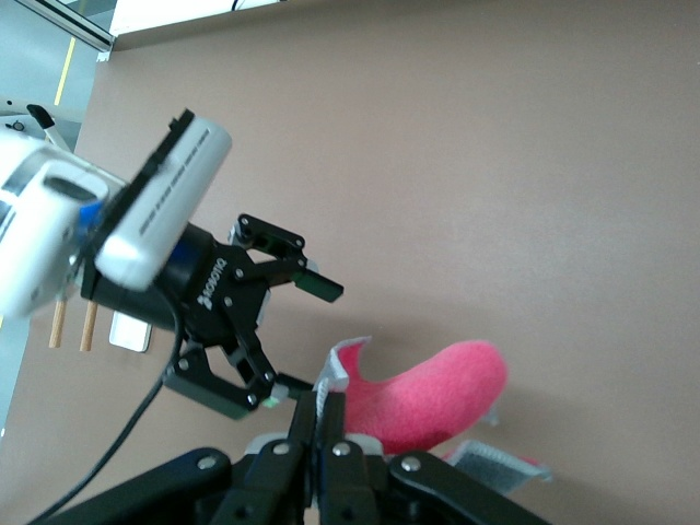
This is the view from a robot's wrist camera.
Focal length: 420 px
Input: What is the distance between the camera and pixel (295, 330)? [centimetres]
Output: 60.9
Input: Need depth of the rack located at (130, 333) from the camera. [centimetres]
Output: 76.9
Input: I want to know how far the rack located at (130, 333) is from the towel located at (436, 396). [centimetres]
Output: 72.9
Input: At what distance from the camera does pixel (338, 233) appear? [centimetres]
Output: 60.3
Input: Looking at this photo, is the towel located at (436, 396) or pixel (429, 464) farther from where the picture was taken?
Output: towel located at (436, 396)
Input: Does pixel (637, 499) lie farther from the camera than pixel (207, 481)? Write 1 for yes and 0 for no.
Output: 1
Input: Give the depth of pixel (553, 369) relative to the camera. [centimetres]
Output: 44.1
